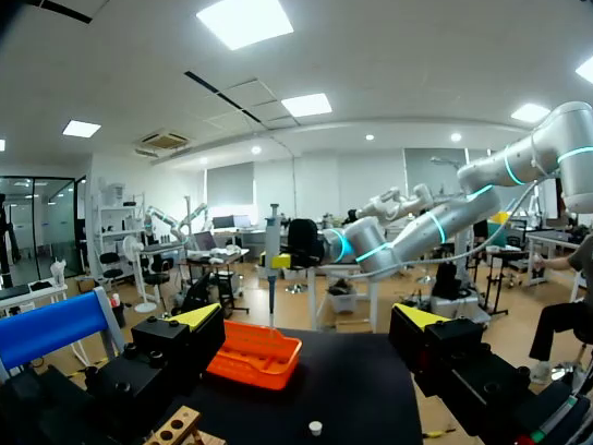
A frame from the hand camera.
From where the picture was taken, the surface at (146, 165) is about 4.5 meters away.
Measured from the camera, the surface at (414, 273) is 3.6 meters away.
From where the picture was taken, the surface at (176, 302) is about 2.7 meters away.
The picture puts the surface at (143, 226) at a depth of 4.2 meters.
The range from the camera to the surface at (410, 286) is 3.0 meters.
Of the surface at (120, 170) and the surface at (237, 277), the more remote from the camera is the surface at (120, 170).
